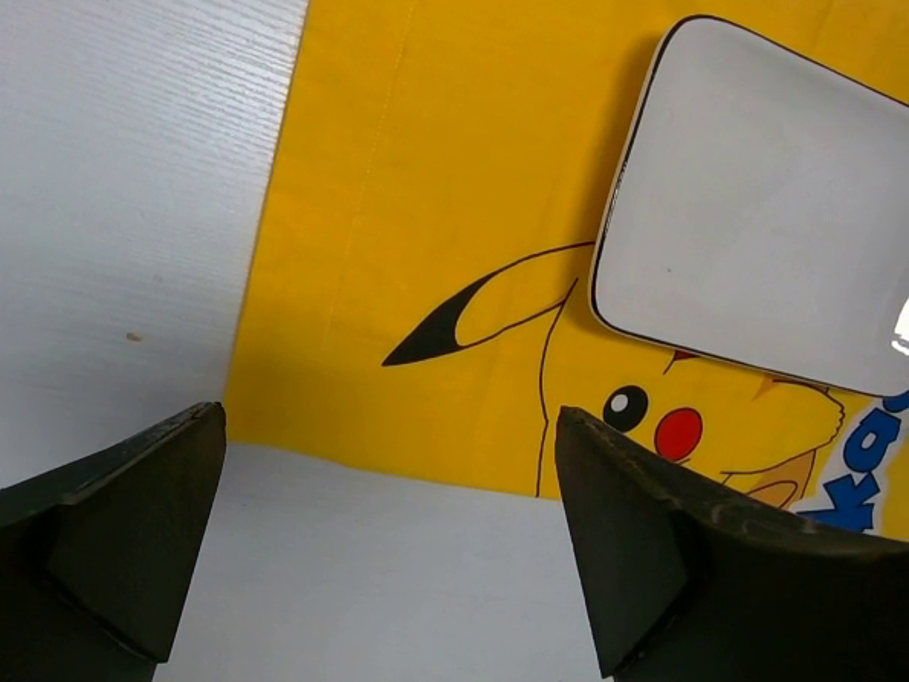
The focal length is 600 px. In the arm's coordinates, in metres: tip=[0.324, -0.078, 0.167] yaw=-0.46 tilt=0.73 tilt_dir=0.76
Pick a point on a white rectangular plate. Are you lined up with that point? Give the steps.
White rectangular plate: at (763, 208)
Spot straight below the gripper: (307, 324)
Error right in the image ≈ 0.249 m
Error up in the image ≈ 0.058 m
Image right, in the arm's axes = (cos(yaw), sin(yaw)) = (cos(-0.46), sin(-0.46)) = (0.896, -0.444)
Image up, in the arm's axes = (-sin(yaw), cos(yaw)) = (0.444, 0.896)
Move = error right × image right + error up × image up = 0.249 × (0.896, -0.444) + 0.058 × (0.444, 0.896) = (0.249, -0.059) m
Goal = tip + move = (0.324, -0.078) + (0.249, -0.059) = (0.573, -0.137) m
Distance to move = √(0.249² + (-0.059)²) = 0.256 m
Lined up (within 0.02 m)? 0.256 ≥ 0.02, so no
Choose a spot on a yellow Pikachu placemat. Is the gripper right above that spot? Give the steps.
Yellow Pikachu placemat: at (420, 208)
Spot straight below the gripper: (307, 324)
Error right in the image ≈ 0.055 m
Error up in the image ≈ 0.055 m
Image right, in the arm's axes = (cos(yaw), sin(yaw)) = (cos(-0.46), sin(-0.46)) = (0.896, -0.444)
Image up, in the arm's axes = (-sin(yaw), cos(yaw)) = (0.444, 0.896)
Move = error right × image right + error up × image up = 0.055 × (0.896, -0.444) + 0.055 × (0.444, 0.896) = (0.074, 0.025) m
Goal = tip + move = (0.324, -0.078) + (0.074, 0.025) = (0.398, -0.053) m
Distance to move = √(0.074² + 0.025²) = 0.078 m
Lined up (within 0.02 m)? 0.078 ≥ 0.02, so no
